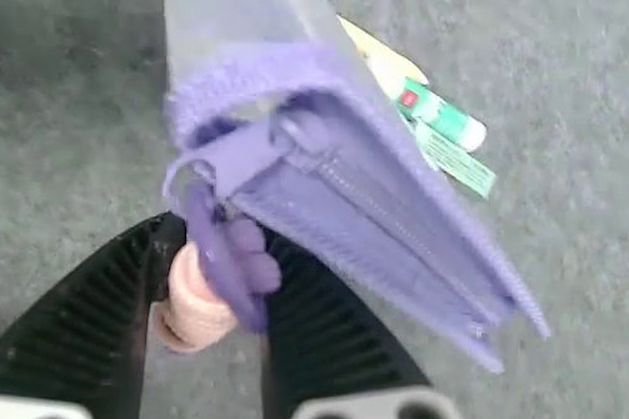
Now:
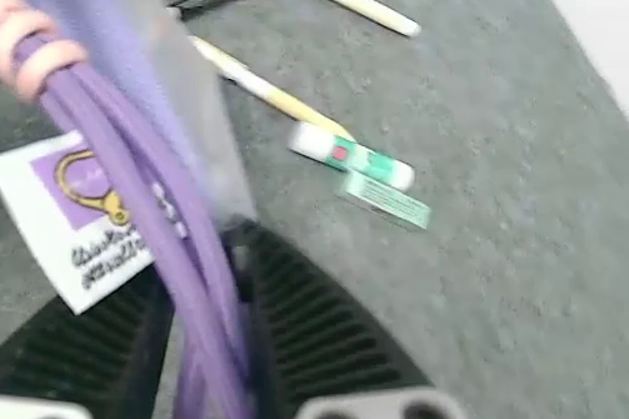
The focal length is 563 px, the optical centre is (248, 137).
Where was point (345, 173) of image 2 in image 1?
[411, 123]
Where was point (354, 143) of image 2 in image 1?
[426, 89]
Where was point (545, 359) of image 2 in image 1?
[583, 348]
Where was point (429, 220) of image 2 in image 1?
[491, 188]
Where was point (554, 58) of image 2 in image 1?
out of view
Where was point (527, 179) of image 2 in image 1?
[609, 155]
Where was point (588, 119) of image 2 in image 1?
out of view
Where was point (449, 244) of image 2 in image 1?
[508, 215]
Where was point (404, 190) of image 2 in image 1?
[471, 151]
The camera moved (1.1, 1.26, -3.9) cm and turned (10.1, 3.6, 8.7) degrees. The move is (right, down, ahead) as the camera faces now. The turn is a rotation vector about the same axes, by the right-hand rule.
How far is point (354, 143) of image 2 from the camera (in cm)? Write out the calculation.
Same point in image 1: (426, 89)
Lens distortion: small
With the camera's turn undone = (426, 89) rotated by (-10.1, -3.6, -8.7) degrees = (386, 165)
Parallax in x = 386 − 354 = 32 px
Pixels from centre = 386 − 248 = 138 px
Depth = (focal length × move right − pixels from centre × move ahead) / parallax = (563 × 1.1 − 138 × (-3.9)) / 32 = (619.3 − (-538.2)) / 32 = 1157.5 / 32 = 36.2 cm
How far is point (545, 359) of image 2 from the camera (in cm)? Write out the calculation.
Same point in image 1: (583, 348)
Lens distortion: small
With the camera's turn undone = (583, 348) rotated by (-10.1, -3.6, -8.7) degrees = (596, 404)
Parallax in x = 596 − 545 = 51 px
Pixels from centre = 596 − 248 = 348 px
Depth = (focal length × move right − pixels from centre × move ahead) / parallax = (563 × 1.1 − 348 × (-3.9)) / 51 = (619.3 − (-1357.2)) / 51 = 1976.5 / 51 = 38.8 cm
